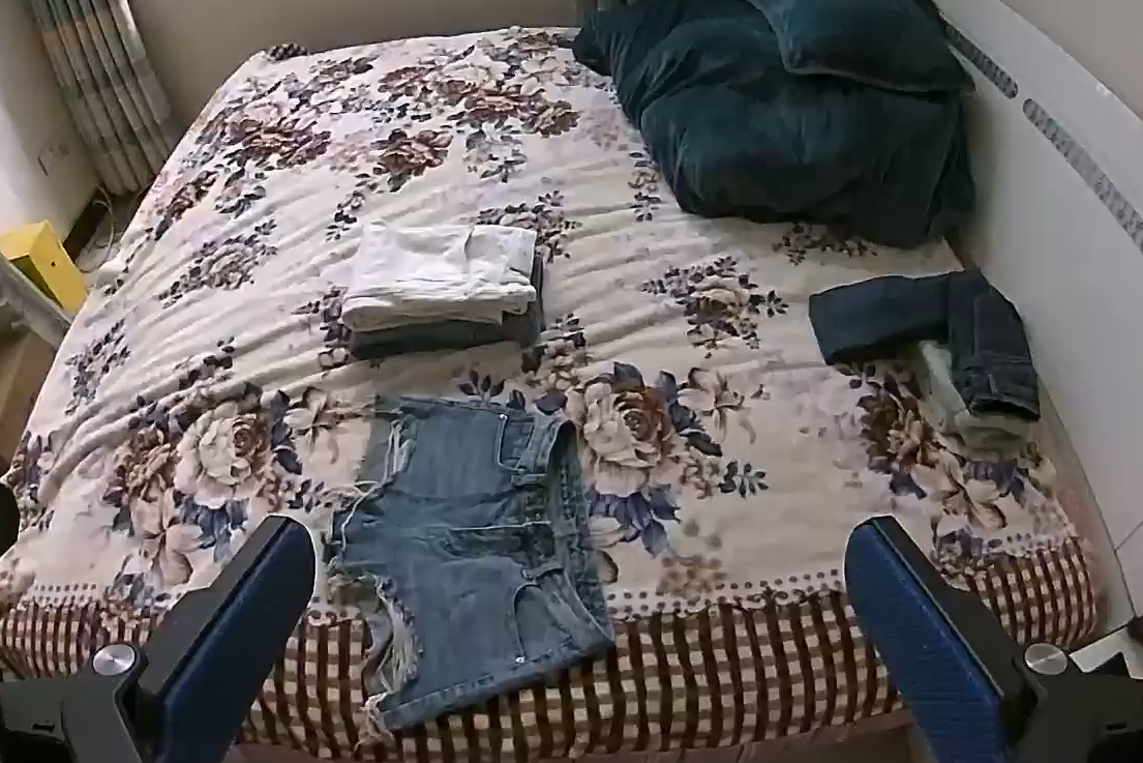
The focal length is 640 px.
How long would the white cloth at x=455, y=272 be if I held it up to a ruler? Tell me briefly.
I'd say 287mm.
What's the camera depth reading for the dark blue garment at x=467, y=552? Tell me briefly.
I'd estimate 754mm.
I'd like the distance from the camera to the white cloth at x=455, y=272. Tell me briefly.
It's 976mm away.
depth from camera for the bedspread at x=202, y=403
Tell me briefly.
The bedspread sits about 899mm away.
